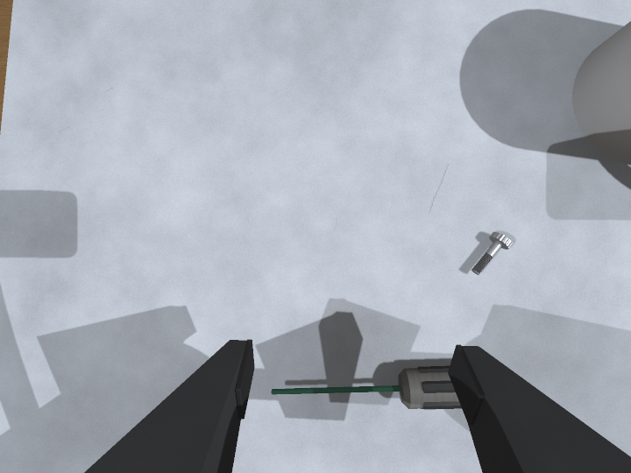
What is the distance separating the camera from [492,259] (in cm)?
20.3

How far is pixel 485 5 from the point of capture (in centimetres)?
21.0

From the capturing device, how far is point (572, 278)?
20.0 centimetres

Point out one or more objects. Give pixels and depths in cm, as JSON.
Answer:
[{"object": "screwdriver", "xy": [411, 388], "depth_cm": 18.1}, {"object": "bolt", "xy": [492, 250], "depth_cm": 19.5}]

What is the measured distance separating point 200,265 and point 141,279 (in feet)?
0.12

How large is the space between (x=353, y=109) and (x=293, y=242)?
0.09m

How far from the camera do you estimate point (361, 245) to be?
0.678 feet

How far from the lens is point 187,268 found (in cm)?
21.1

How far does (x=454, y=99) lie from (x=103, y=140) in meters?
0.22

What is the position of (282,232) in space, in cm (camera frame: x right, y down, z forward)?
(-2.0, -0.2, 20.9)

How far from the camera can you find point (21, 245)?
21.7 cm

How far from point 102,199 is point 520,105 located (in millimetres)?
263

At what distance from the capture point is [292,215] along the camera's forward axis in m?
0.21

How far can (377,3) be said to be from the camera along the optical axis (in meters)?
0.21

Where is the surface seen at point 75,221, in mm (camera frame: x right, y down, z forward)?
(-150, -10, 216)
